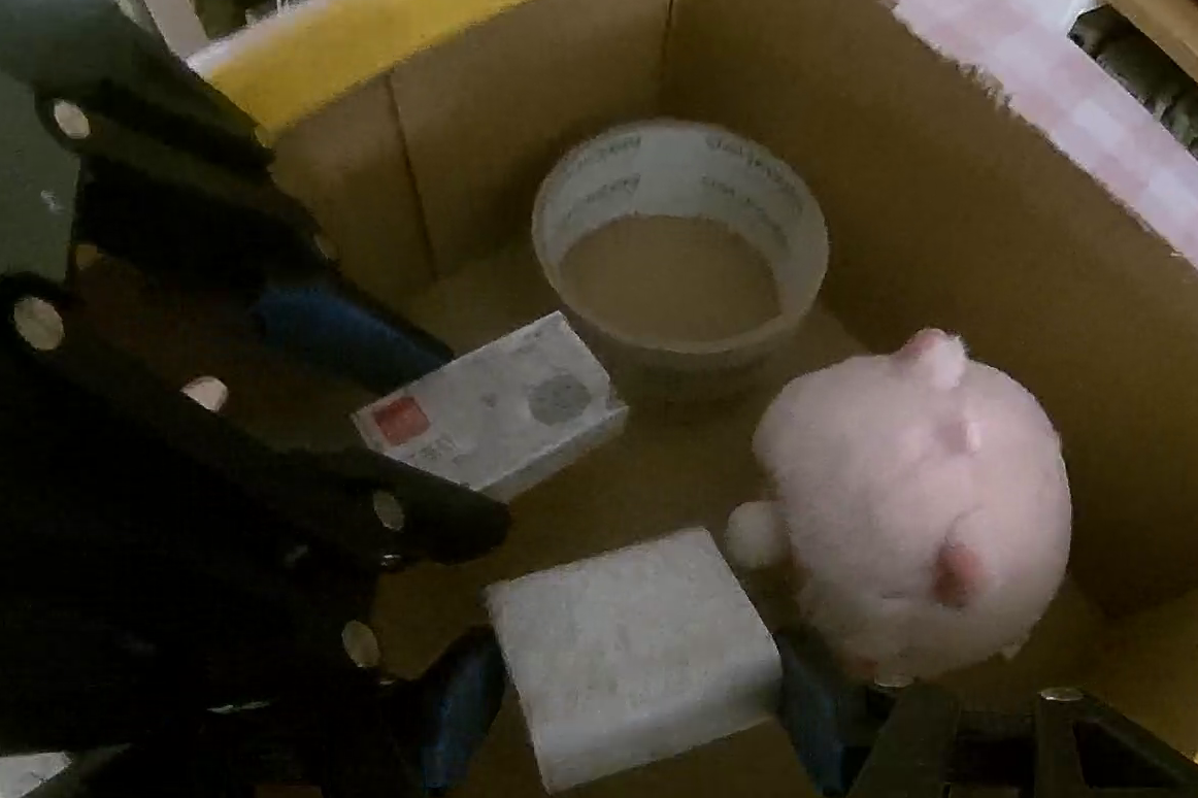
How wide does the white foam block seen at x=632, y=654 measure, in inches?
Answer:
1.8in.
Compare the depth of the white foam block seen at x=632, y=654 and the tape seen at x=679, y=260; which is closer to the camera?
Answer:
The white foam block.
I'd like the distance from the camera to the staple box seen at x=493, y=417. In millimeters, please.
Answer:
165mm.
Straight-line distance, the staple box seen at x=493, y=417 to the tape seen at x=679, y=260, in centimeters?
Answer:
11.0cm.
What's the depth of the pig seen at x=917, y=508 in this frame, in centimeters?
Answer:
12.8cm.
